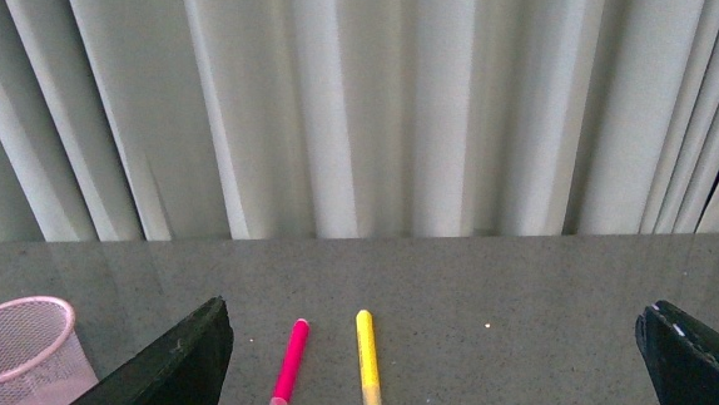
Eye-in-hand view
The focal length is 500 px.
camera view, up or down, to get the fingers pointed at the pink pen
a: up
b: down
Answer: b
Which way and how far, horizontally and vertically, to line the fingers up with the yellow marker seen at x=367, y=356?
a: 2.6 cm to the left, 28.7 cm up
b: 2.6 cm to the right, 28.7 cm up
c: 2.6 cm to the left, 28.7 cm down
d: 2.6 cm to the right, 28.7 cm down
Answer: c
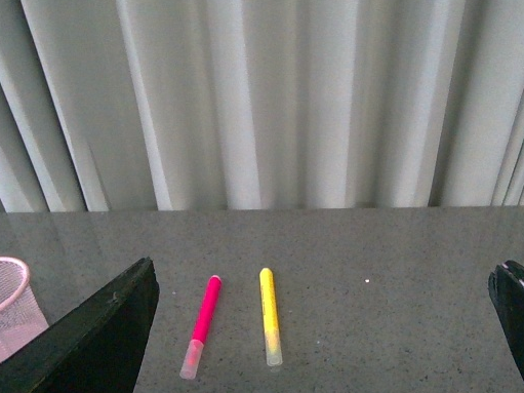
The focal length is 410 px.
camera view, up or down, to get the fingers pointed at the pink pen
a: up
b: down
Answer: b
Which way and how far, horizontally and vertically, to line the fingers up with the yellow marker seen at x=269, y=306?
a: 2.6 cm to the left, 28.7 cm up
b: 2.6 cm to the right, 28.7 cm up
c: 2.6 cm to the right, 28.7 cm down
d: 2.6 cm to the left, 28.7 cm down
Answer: d
